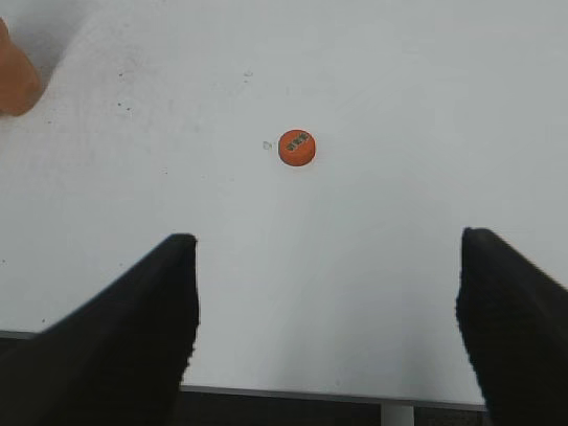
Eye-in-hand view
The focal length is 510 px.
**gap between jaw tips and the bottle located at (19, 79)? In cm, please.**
My estimate: 38.5 centimeters.

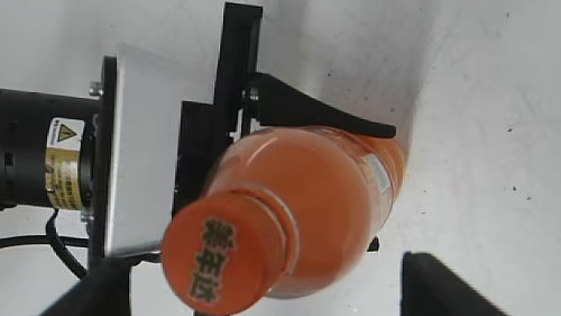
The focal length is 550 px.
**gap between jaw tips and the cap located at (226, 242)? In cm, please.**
My estimate: 1.8 centimeters.

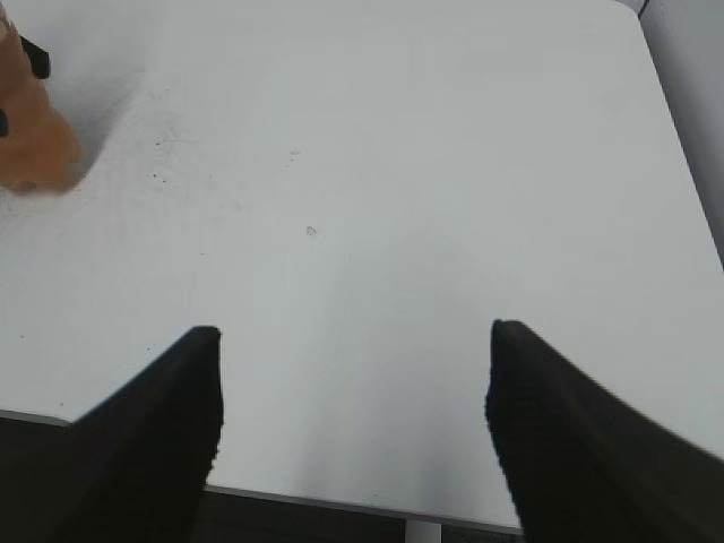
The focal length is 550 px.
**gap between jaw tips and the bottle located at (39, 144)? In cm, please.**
My estimate: 37.0 centimeters.

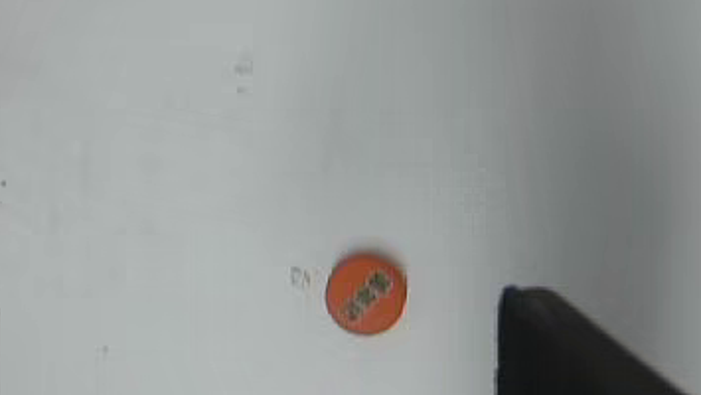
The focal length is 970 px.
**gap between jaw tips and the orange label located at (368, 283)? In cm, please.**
My estimate: 22.9 centimeters.

